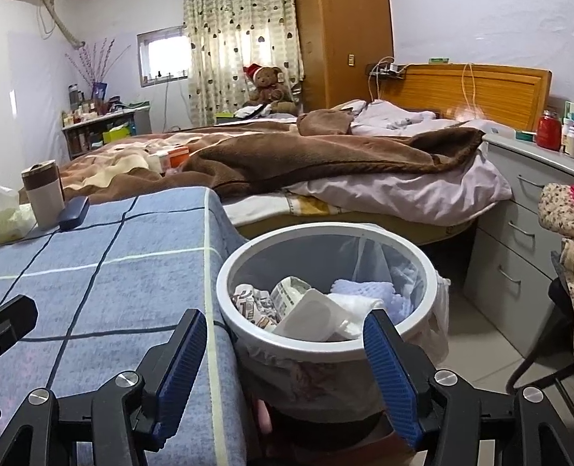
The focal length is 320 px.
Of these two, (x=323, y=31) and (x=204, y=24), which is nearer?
(x=323, y=31)

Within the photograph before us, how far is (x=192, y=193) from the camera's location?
0.620 m

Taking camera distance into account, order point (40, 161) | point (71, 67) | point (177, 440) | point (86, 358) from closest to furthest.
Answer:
point (177, 440), point (86, 358), point (40, 161), point (71, 67)

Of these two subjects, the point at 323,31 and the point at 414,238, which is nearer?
the point at 414,238

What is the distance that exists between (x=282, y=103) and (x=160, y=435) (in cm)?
277.3

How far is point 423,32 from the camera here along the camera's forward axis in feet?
5.145

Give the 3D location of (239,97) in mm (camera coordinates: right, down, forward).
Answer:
(-425, -1218, 2655)

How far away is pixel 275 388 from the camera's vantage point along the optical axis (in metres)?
0.265

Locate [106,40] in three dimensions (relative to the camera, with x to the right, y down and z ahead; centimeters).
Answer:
(-164.1, -177.8, 218.9)

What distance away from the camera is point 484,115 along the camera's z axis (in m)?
1.118

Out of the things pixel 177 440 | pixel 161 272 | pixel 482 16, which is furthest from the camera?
pixel 482 16

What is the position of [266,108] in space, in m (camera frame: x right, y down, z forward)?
(-0.171, -1.034, 2.506)

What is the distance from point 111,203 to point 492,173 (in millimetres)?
967

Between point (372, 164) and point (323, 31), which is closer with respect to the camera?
point (372, 164)

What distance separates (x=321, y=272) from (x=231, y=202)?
1.593ft

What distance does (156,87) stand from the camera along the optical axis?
2.527 meters

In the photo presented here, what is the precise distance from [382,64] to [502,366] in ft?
6.231

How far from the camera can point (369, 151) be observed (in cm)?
87.2

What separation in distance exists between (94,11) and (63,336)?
321.0 cm

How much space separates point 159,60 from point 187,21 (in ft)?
1.475

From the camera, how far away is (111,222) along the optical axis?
0.521 meters

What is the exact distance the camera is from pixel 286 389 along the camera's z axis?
260 mm

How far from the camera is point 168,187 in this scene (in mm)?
815
